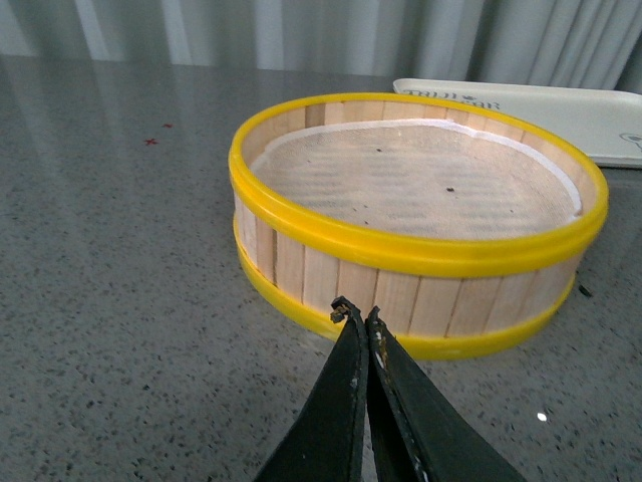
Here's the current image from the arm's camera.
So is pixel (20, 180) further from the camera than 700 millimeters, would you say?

No.

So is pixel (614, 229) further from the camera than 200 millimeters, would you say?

Yes.

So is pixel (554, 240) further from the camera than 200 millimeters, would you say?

No.

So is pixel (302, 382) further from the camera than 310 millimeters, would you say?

No.

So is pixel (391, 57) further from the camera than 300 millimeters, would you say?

Yes.

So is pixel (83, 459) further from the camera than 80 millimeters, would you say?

Yes.

